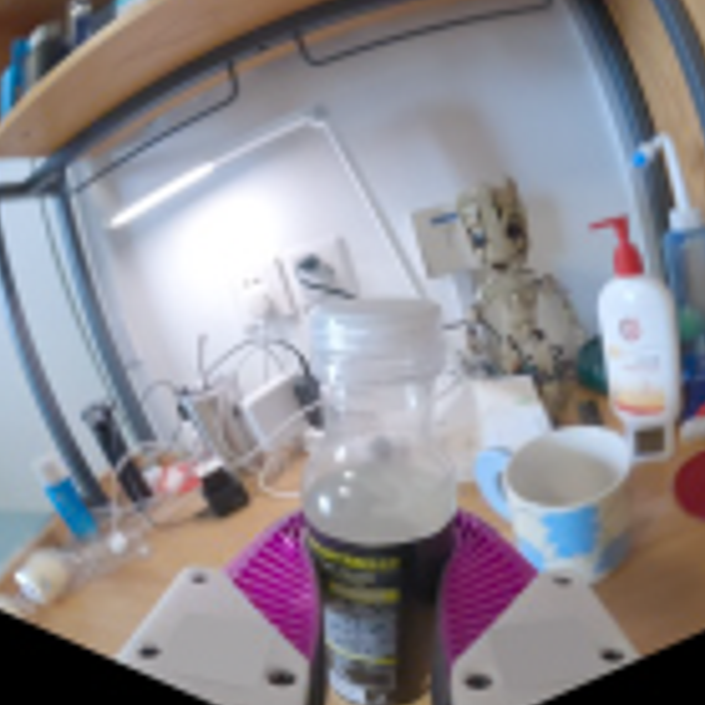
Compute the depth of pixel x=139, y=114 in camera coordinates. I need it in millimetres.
457 mm or so.

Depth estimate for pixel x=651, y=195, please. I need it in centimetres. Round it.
Roughly 46 cm.

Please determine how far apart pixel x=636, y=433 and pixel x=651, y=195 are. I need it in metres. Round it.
0.36 m or so.

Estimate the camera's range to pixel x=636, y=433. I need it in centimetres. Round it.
Pixel x=636, y=433 sits about 31 cm away.

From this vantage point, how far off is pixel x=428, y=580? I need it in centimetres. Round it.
About 11 cm from the camera.

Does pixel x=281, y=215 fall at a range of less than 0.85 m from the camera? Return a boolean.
True

